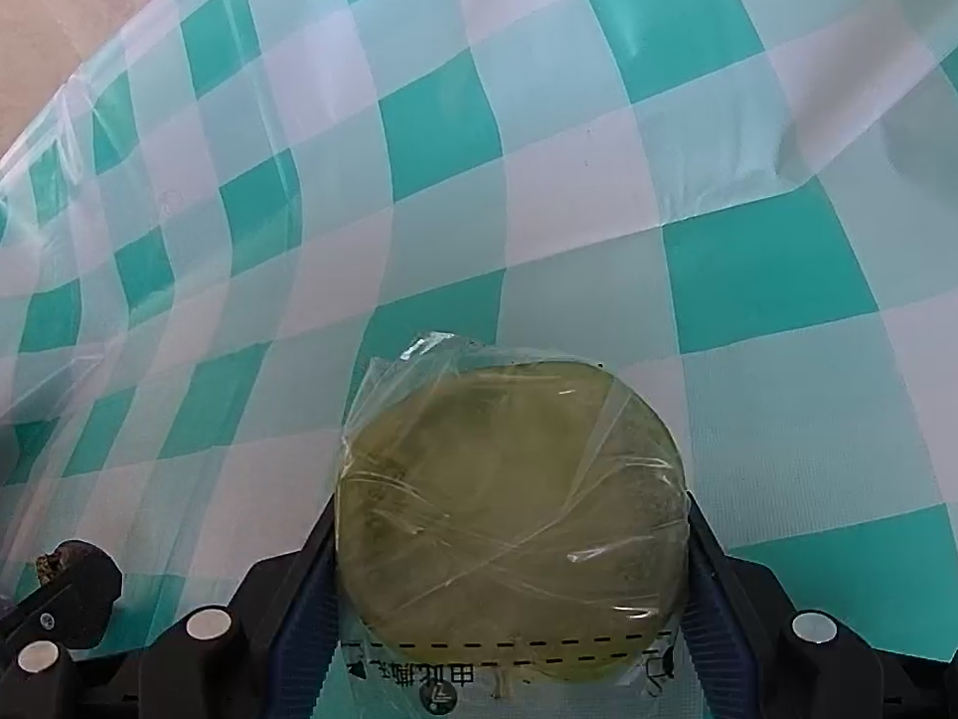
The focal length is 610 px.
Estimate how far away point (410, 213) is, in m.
0.26
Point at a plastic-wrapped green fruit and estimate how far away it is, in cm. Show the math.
Position in the image: (509, 509)
Opposite edges: (336, 521), (686, 521)
Apparent span = 686 − 336 = 350 px
Physical span ≈ 5.9 cm
Depth = focal length × physical span ÷ apparent span = 610 × 5.9 ÷ 350 = 10.3 cm
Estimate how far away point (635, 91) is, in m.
0.21
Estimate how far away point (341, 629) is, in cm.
9.4
